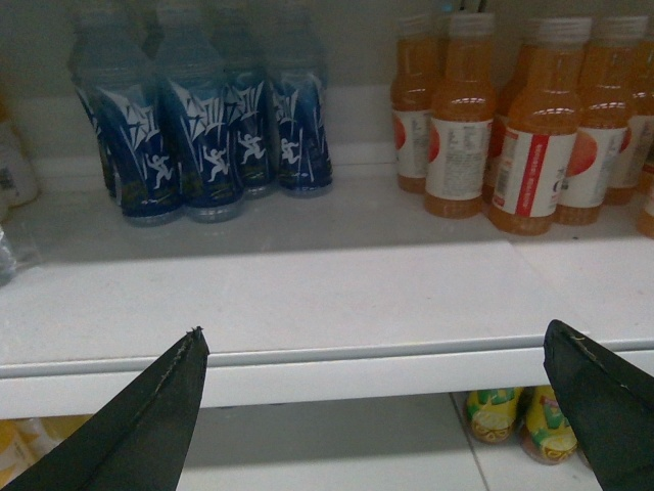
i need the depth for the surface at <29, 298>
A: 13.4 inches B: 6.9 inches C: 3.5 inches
A
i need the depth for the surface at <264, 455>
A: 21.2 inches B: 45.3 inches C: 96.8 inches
A
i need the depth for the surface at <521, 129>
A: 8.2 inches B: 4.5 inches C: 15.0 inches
C
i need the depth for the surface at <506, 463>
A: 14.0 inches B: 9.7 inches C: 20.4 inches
C
